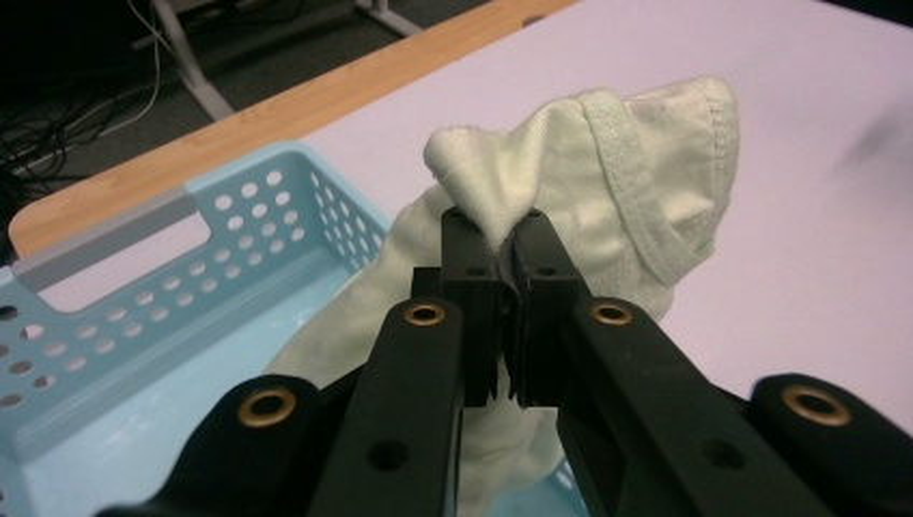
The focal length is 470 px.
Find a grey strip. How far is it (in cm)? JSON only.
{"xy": [106, 238], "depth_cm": 22.5}
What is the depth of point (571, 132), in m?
0.112
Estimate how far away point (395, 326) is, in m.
0.072
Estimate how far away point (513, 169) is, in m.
0.105
